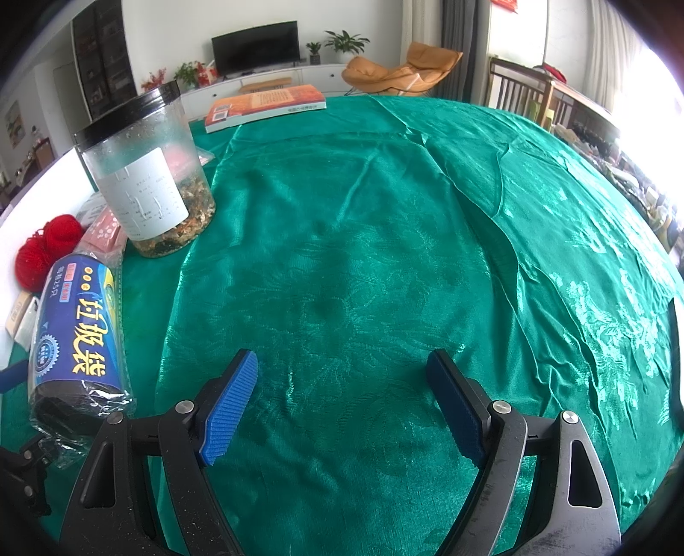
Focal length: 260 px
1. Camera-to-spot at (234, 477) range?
~86 millimeters
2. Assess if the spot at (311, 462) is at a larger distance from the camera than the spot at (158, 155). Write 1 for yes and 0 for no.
0
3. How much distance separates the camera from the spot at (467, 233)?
~173 millimeters
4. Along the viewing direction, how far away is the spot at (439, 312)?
~136 millimeters
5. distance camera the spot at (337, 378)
~116 millimeters
